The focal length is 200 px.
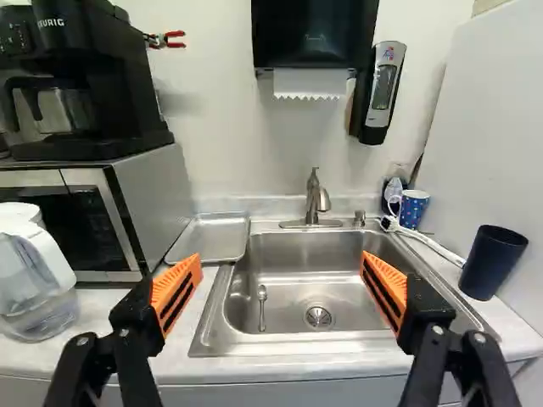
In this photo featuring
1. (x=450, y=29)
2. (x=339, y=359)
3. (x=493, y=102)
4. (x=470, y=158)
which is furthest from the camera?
(x=450, y=29)

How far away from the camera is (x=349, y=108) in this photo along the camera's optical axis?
2.455 ft

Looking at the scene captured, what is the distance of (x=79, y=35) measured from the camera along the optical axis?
1.142 ft

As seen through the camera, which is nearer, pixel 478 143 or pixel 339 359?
pixel 339 359

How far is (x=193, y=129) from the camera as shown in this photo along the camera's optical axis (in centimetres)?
75.5

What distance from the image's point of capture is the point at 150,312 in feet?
0.370

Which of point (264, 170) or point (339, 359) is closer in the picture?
point (339, 359)

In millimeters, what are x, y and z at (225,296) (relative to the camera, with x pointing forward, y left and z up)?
(507, 137, -214)

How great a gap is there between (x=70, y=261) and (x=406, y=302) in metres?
0.690

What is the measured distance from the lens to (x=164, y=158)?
0.614m

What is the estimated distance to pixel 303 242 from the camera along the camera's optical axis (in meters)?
0.799

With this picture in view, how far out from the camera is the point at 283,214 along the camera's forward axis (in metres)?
0.889

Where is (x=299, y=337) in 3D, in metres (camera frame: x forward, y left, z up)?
(0.412, -0.041, -0.258)

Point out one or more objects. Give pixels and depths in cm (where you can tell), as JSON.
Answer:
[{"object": "dark cup", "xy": [492, 264], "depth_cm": 43.9}, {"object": "faucet", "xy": [314, 198]}, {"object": "tray", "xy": [210, 236], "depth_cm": 75.0}, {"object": "table", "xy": [183, 361], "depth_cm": 37.4}, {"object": "spotted cup", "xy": [412, 209], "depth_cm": 73.4}, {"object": "metal sink", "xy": [340, 345], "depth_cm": 39.8}]

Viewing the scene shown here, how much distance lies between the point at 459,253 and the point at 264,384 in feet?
2.133

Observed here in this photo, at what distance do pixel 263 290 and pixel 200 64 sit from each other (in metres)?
0.819

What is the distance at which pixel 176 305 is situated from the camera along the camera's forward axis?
0.458 ft

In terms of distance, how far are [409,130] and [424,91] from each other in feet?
0.442
